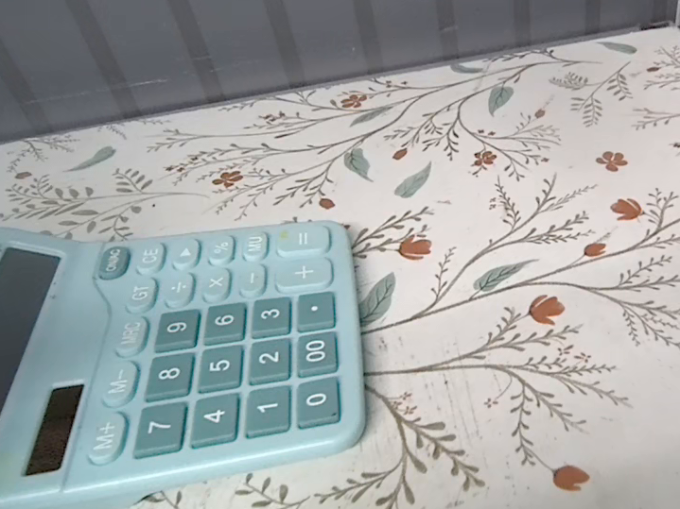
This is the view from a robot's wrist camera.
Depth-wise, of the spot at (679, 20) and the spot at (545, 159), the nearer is the spot at (545, 159).
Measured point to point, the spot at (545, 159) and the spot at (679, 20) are twenty-two centimetres apart.
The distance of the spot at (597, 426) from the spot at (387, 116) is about twenty-four centimetres.
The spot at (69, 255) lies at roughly thirty-two centimetres from the camera.
